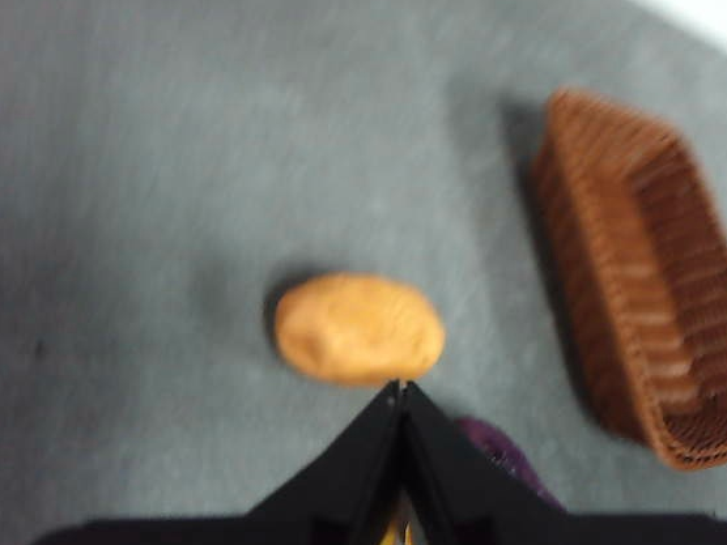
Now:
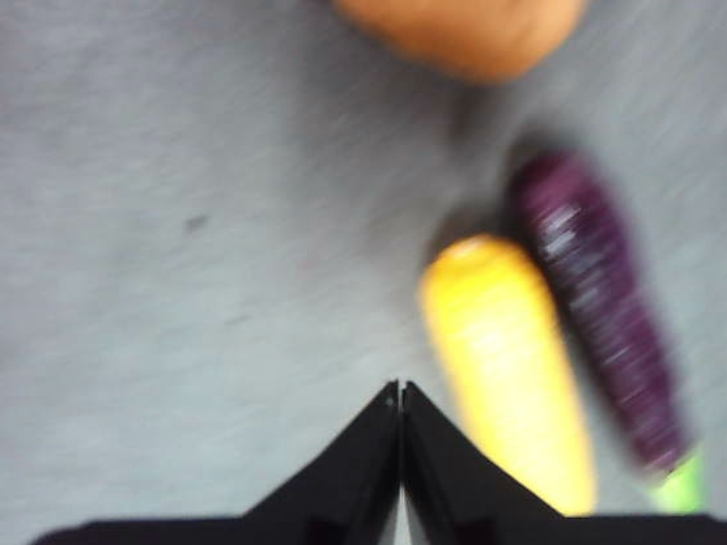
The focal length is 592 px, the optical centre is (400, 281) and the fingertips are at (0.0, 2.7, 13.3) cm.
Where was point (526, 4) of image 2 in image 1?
[422, 348]
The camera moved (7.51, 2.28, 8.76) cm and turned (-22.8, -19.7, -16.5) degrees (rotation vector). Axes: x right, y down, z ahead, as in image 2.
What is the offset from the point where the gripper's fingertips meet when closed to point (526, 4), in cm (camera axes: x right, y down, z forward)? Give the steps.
Same point in image 1: (422, 348)
Lens distortion: small
With the camera's turn undone = (422, 348) rotated by (22.8, 19.7, 16.5) degrees = (655, 141)
Parallax in y = 141 - 4 = 137 px
Pixels from centre = 141 - 281 = -140 px
Depth = (focal length * move down - pixels from centre * move ahead) / parallax = (592 * 2.28 - (-140) * 8.76) / 137 = (1349.76 - (-1226.4)) / 137 = 2576.16 / 137 = 18.8 cm
Right of the camera = (x - centre x) * depth / focal length = (526 - 400) * 18.8 / 592 = 4.0 cm
Down from the camera = (y - centre y) * depth / focal length = (4 - 281) * 18.8 / 592 = -8.8 cm
Offset = (right, down, depth) - fingertips = (4.0, -8.8, 18.8) - (0.0, 2.7, 13.3) = (4.0, -11.5, 5.5) cm
Would the fingertips close on that exact spot? no
